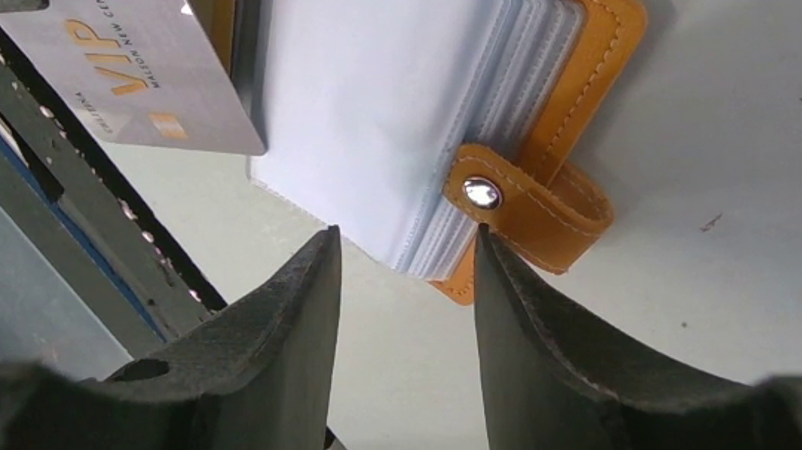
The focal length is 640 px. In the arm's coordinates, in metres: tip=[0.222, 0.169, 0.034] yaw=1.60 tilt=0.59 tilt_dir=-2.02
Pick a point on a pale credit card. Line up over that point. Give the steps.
Pale credit card: at (116, 46)
Going straight down, the gripper lands at: (430, 213)
Offset right in the image ~ -0.071 m
Offset up in the image ~ 0.037 m
Image right, in the arm's axes = (cos(yaw), sin(yaw)) = (cos(1.60), sin(1.60)) = (-0.029, 1.000)
Image up, in the arm's axes = (-sin(yaw), cos(yaw)) = (-1.000, -0.029)
Move = offset right * image right + offset up * image up = -0.071 * (-0.029, 1.000) + 0.037 * (-1.000, -0.029) = (-0.035, -0.072) m
New position = tip + move = (0.222, 0.169) + (-0.035, -0.072) = (0.187, 0.097) m
Length of the move = sqrt((-0.035)**2 + (-0.072)**2) = 0.080 m
Lined up before moving (within 0.02 m)? 0.080 >= 0.02, so no
